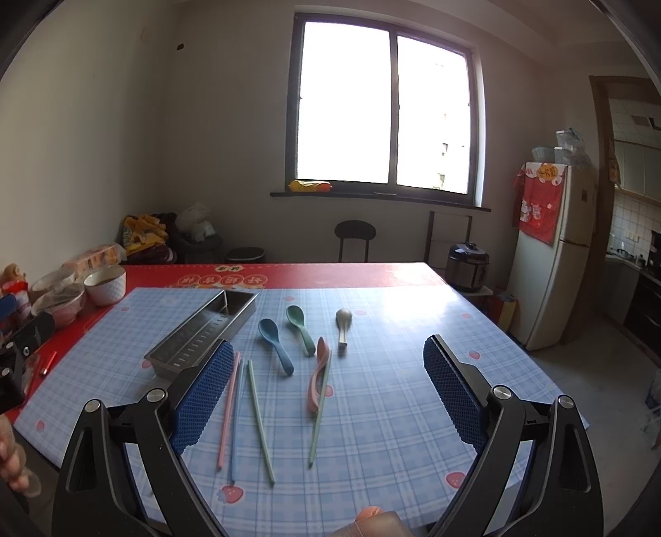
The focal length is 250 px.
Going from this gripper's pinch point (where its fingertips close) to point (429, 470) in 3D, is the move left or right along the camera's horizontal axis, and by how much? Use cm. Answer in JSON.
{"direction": "right", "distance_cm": 12.2}

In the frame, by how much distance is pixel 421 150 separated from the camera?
159.2 cm

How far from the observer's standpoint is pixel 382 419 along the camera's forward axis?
303mm

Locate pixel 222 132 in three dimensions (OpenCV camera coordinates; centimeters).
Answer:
(-63.0, -87.2, 130.2)

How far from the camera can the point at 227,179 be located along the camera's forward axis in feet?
4.607

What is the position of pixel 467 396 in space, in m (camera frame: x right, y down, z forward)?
(0.047, 0.041, 0.069)

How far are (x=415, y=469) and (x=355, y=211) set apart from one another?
1.470m

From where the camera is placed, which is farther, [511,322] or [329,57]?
[511,322]

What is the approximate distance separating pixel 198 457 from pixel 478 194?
211.9 cm

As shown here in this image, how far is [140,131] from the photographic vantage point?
39.62 inches

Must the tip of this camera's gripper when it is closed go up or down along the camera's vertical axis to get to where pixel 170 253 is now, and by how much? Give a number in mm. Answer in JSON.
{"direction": "up", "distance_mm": 139}

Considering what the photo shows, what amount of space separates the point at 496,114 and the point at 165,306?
229.7cm

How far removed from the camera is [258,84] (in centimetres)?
122.4

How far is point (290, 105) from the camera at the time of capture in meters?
1.325

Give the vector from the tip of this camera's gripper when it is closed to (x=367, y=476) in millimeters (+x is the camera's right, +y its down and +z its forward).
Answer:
(46, 193, 92)

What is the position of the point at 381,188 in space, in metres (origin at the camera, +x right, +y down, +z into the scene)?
(0.377, -0.583, 1.630)

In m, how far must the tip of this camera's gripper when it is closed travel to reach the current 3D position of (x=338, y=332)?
0.389

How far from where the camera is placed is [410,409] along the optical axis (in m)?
0.317

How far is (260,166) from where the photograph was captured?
1408 millimetres

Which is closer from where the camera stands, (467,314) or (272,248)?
(467,314)

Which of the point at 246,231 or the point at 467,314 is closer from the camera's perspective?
the point at 467,314

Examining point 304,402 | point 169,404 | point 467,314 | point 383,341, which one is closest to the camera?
point 169,404

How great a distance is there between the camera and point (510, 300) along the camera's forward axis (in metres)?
1.576

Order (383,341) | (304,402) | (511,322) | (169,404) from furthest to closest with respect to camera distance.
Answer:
(511,322), (383,341), (304,402), (169,404)

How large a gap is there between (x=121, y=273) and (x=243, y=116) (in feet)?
3.908

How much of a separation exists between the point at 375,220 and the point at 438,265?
59.7cm

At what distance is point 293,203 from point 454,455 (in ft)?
4.832
